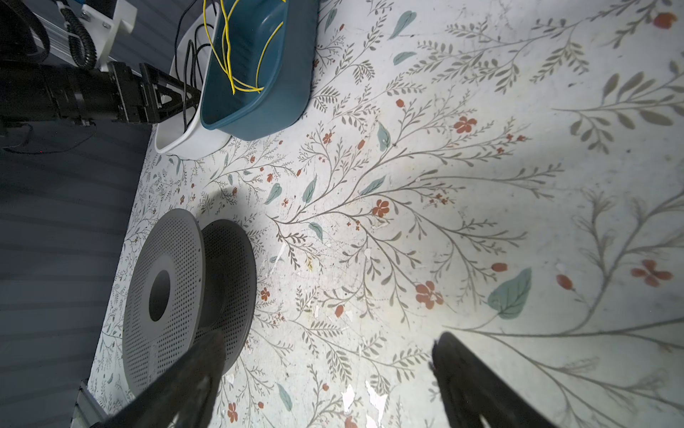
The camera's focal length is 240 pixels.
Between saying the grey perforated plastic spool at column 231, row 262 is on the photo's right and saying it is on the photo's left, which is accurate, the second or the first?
the second

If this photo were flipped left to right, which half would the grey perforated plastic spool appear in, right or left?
right

